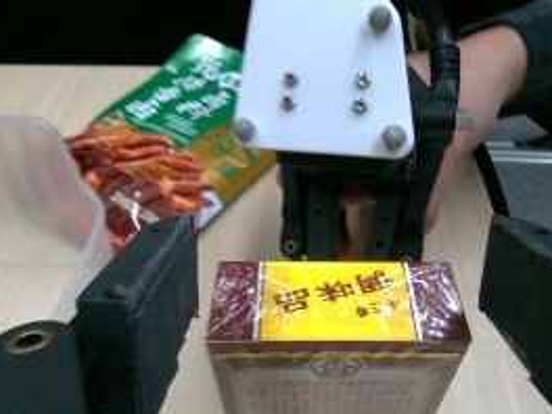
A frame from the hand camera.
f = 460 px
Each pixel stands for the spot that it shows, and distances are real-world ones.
Please compute the straight-line distance between the spot at [15, 283] and the spot at [86, 233].
About 5.2 cm
How far into the scene is the spot at [431, 90], counting from the camera?
About 16.6 cm
dist the box near [337, 312] to the spot at [90, 348]?
About 4.4 cm
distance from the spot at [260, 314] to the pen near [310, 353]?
No pen in this image
